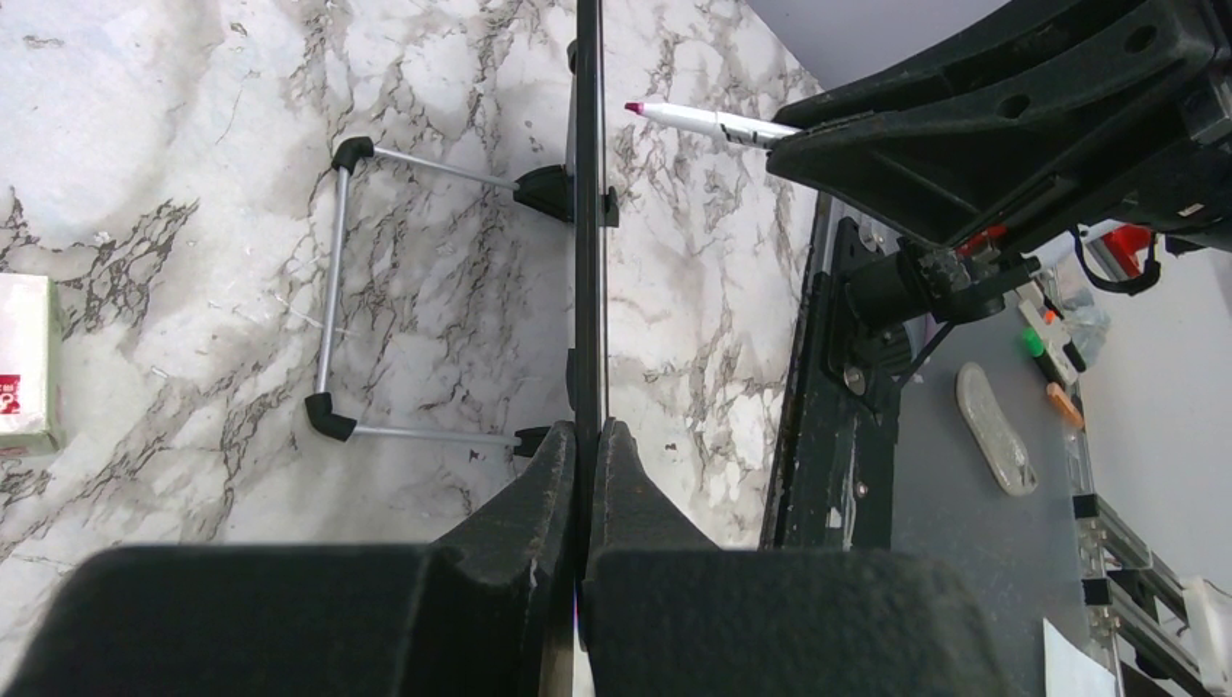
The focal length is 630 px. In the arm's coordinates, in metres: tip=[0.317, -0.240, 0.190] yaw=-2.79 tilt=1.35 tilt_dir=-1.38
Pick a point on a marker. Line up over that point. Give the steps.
Marker: pixel (746, 131)
Going straight down, the gripper lands at: (373, 533)
Gap right in the picture ≈ 0.066 m
Gap up in the picture ≈ 0.130 m
Picture right, in the arm's axes = (cos(yaw), sin(yaw)) = (cos(-2.79), sin(-2.79)) = (-0.939, -0.344)
Picture up, in the arm's axes = (-sin(yaw), cos(yaw)) = (0.344, -0.939)
Move = gap right * picture right + gap up * picture up = 0.066 * (-0.939, -0.344) + 0.130 * (0.344, -0.939) = (-0.017, -0.145) m
Target = tip + move = (0.317, -0.240) + (-0.017, -0.145) = (0.300, -0.385) m
Distance to move = sqrt((-0.017)^2 + (-0.145)^2) = 0.146 m
Lined up already (within 0.02 m)? 0.146 >= 0.02, so no
